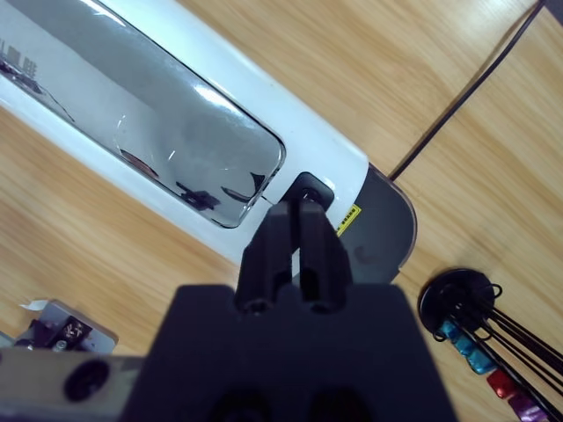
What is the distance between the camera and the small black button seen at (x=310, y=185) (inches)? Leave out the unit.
4.7
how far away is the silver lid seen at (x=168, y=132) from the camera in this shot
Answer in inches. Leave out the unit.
4.4
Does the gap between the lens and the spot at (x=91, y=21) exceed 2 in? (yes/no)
Yes.
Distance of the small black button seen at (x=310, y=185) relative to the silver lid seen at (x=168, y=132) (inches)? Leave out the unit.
2.6
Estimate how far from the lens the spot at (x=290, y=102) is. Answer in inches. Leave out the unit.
5.0
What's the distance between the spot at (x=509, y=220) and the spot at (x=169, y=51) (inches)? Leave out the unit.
17.3
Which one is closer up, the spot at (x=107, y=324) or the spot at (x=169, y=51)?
spot at (x=169, y=51)
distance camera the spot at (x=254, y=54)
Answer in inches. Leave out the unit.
11.9
